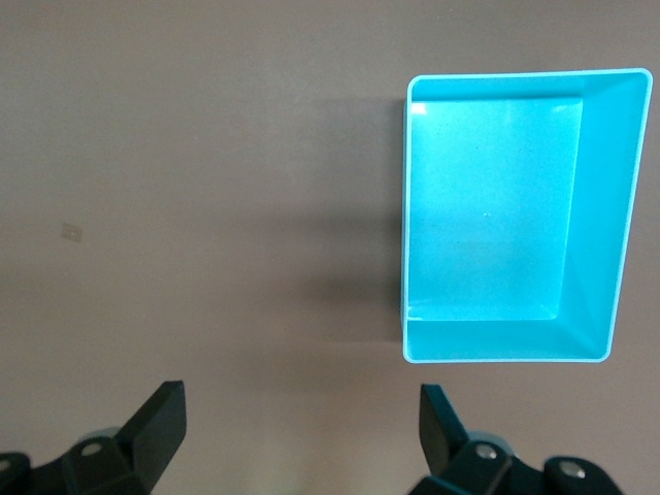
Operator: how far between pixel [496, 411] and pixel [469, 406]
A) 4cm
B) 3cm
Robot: A) 4cm
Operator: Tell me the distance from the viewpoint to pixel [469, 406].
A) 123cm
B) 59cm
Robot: B) 59cm
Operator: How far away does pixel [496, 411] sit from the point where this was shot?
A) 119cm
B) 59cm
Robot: B) 59cm
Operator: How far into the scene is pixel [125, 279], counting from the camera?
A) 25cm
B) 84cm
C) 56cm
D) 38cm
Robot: C) 56cm
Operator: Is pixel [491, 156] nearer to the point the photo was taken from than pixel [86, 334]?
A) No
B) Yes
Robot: B) Yes
